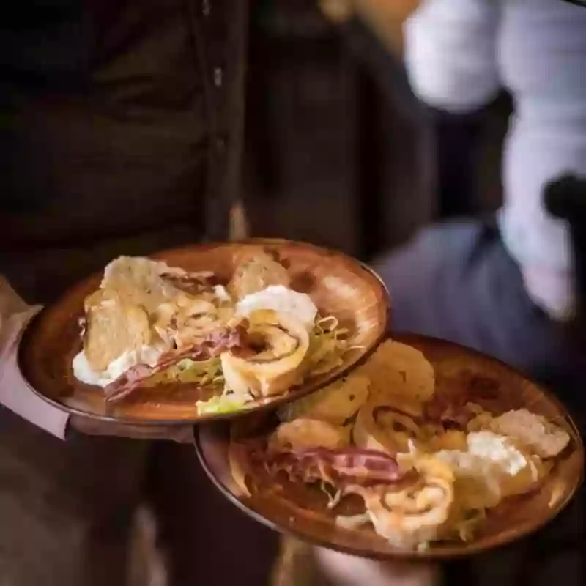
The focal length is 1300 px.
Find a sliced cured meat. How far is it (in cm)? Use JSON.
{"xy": [176, 357], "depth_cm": 92.2}
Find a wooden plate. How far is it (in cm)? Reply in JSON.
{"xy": [179, 401], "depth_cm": 89.9}
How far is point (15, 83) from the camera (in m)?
1.188
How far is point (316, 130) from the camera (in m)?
1.160
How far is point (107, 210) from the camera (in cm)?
124.5
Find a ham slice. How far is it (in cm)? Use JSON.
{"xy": [336, 466], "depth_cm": 86.6}
